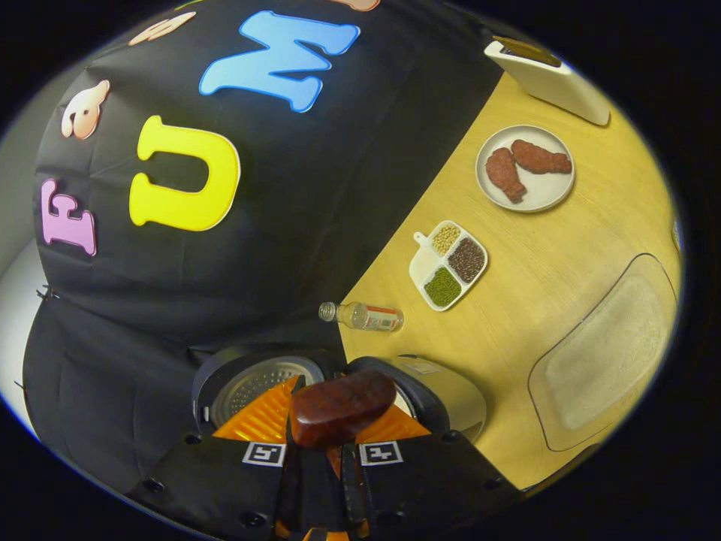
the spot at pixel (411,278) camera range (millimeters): 558
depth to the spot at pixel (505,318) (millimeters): 336
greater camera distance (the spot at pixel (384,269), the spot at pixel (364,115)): spot at pixel (384,269)
